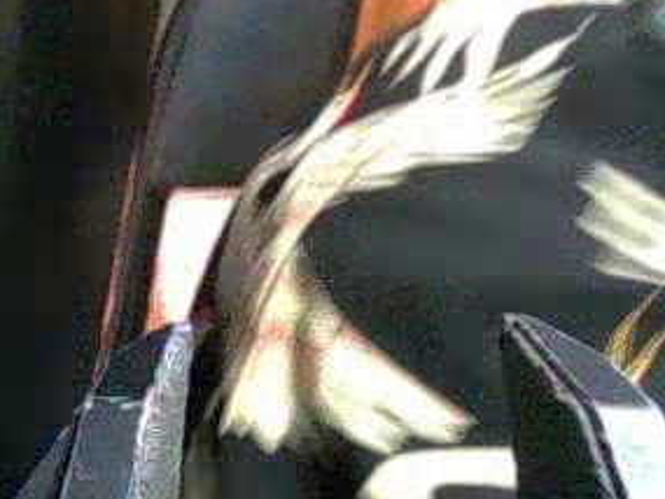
1. Which one is more distant from the lens: the surface at (x=495, y=259) or the surface at (x=288, y=52)? Format: JSON
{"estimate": "surface at (x=288, y=52)"}
2. Quick one: depth of the surface at (x=150, y=206), in millimeters? Format: JSON
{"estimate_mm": 473}
3. Is it more than 200 mm from the camera to the surface at (x=621, y=101)? Format: JSON
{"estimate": true}
4. I'd like the distance from the camera to the surface at (x=180, y=236). I need it in millimeters. Format: JSON
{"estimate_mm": 483}
5. From the surface at (x=288, y=52), how far is the surface at (x=150, y=206), in millimeters? Format: JSON
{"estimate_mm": 102}
